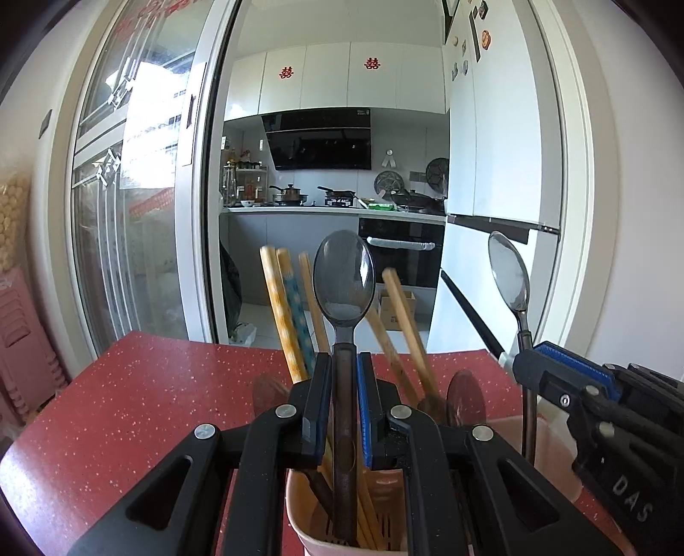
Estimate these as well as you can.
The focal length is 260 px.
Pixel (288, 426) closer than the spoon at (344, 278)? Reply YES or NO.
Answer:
YES.
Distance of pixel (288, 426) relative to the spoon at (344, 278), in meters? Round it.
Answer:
My estimate is 0.08m.
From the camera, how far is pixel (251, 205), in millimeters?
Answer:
1975mm or so.
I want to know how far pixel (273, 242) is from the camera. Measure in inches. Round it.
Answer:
I'd estimate 73in.
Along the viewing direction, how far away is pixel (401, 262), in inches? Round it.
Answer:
It's 70in away.
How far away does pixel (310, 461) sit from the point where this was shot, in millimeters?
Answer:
I'd say 66mm.
